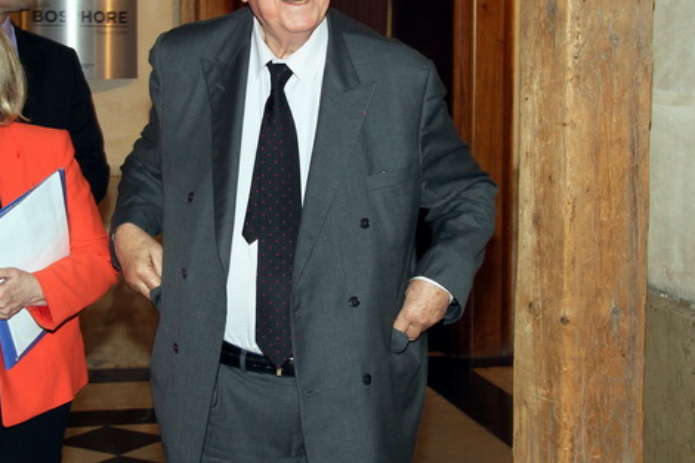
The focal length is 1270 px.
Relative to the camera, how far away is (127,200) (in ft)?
9.24

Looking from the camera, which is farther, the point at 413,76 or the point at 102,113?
the point at 102,113

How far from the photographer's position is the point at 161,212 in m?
2.81

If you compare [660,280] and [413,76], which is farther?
[660,280]

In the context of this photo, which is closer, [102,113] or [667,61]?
[667,61]

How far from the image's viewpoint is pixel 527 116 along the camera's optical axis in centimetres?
297

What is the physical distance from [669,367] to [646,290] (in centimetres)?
21

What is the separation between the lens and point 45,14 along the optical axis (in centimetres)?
633

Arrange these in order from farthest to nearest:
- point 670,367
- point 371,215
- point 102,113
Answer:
point 102,113 → point 670,367 → point 371,215

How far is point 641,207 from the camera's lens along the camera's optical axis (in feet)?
9.61

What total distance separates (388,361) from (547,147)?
2.17 feet

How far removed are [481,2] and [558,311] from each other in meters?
4.18

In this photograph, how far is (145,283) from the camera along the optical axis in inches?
105

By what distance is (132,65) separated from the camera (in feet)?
21.4

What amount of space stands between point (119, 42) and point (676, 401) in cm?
419

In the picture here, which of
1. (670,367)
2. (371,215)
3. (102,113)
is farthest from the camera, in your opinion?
(102,113)

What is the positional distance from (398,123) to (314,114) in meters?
0.17

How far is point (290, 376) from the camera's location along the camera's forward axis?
2539 millimetres

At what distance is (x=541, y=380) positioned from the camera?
3008mm

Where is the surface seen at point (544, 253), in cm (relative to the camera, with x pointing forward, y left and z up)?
(293, -45, -5)

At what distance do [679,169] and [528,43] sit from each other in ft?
1.67

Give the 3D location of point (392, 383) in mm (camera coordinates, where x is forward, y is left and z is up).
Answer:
(2599, -91, -308)

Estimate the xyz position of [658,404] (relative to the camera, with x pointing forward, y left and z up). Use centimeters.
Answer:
(309, -74, -41)
